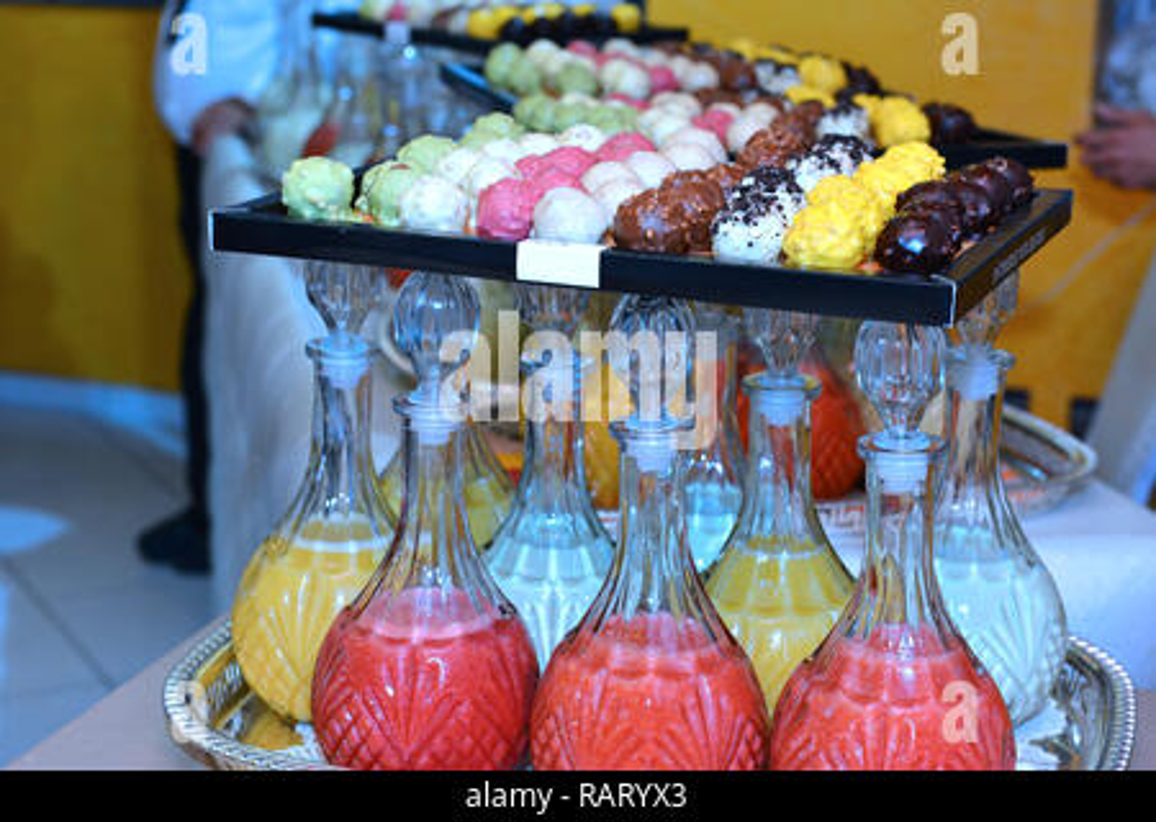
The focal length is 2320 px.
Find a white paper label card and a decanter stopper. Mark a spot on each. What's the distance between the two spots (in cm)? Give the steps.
White paper label card: at (558, 263), depth ≈ 119.2 cm
Decanter stopper: at (435, 335), depth ≈ 120.1 cm
Difference across the image ≈ 7.4 cm
Depth difference = 120.1 − 119.2 = 0.9 cm
Total distance = √(difference across the image² + depth difference²) = √(7.4² + 0.9²) = 7.5 cm
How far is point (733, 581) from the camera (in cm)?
125.2
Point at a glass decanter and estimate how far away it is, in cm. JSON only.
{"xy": [427, 592], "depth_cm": 120.4}
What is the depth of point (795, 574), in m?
1.252
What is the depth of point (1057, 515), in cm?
169.5
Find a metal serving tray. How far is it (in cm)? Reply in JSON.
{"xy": [242, 715], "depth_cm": 132.1}
